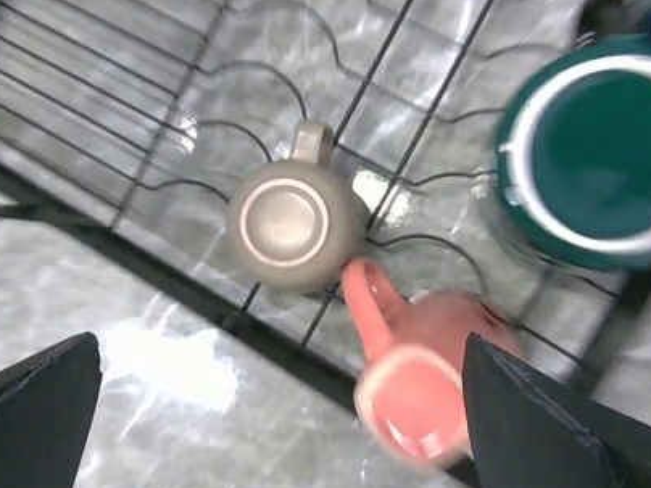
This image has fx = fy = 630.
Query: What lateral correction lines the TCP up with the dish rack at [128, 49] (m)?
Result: Left by 0.100 metres
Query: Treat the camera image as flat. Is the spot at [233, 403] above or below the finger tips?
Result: Below
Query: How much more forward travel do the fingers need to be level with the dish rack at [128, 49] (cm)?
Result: 26.5 centimetres
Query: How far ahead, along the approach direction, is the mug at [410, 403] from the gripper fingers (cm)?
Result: 3.5 centimetres
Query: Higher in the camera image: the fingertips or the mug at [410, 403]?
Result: The fingertips
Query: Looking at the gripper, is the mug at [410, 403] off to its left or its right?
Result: Right
